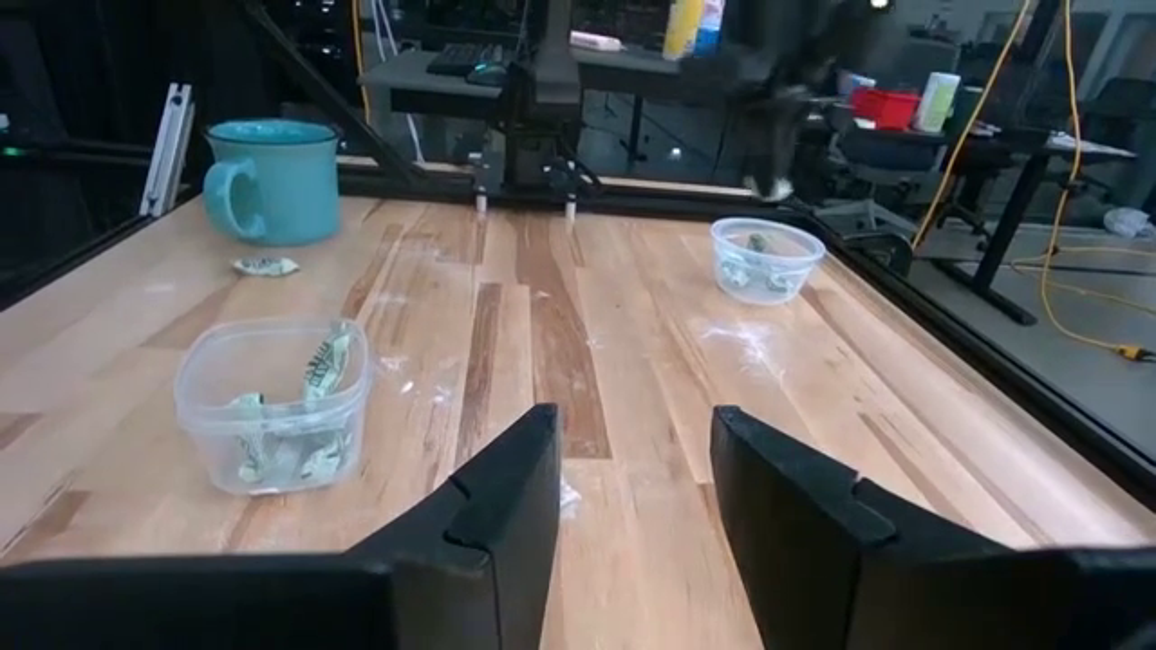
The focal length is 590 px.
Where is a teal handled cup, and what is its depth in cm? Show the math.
Pixel: (271, 179)
Edges: (205, 182), (336, 182)
Span in pixels = 336 - 205 = 131 px
Real span ≈ 11.1 cm
Depth = focal length × real span / span in pixels = 590 × 11.1 / 131 = 50.0 cm
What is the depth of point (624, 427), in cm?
36.3
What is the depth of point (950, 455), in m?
0.372
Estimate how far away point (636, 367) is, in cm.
42.8
